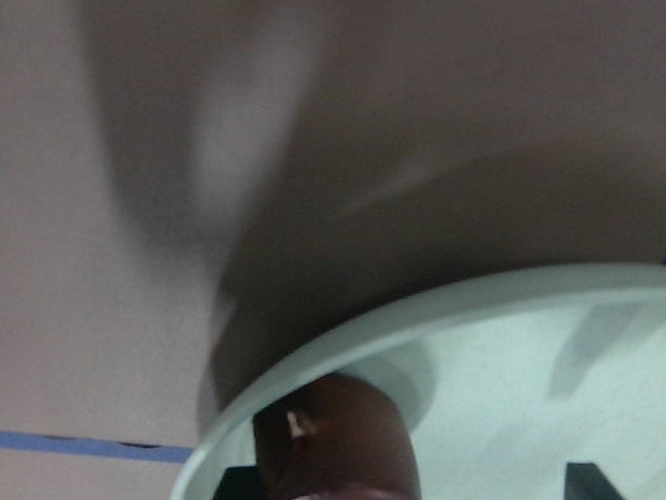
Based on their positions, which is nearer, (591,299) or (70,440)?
(591,299)

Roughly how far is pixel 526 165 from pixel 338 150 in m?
0.037

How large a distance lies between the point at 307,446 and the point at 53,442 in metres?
0.094

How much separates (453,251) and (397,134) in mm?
33

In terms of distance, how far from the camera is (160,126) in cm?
11.0

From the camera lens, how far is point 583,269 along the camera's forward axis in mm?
111

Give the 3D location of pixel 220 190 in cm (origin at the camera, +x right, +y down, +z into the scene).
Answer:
(-2.2, -1.2, 12.0)

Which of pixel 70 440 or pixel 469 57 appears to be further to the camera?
pixel 70 440

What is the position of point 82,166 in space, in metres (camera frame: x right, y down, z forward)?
(-0.047, -0.016, 0.116)

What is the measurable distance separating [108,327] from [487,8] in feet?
0.359

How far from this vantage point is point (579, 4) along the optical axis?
0.097 meters

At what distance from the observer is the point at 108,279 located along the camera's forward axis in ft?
0.445

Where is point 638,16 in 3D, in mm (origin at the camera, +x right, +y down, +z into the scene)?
(50, -39, 98)

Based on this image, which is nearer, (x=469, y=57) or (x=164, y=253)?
(x=469, y=57)

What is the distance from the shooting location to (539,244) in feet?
0.431

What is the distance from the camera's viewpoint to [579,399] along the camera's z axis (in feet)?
0.551

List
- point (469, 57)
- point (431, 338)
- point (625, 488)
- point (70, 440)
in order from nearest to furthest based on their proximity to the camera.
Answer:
point (469, 57)
point (431, 338)
point (70, 440)
point (625, 488)

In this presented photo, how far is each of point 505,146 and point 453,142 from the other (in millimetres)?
10

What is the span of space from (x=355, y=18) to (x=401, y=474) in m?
0.096

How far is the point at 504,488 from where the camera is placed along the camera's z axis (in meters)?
0.203

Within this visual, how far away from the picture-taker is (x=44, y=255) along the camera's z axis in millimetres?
130

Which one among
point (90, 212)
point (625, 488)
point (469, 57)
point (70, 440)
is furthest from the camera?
point (625, 488)

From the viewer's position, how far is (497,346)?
148mm
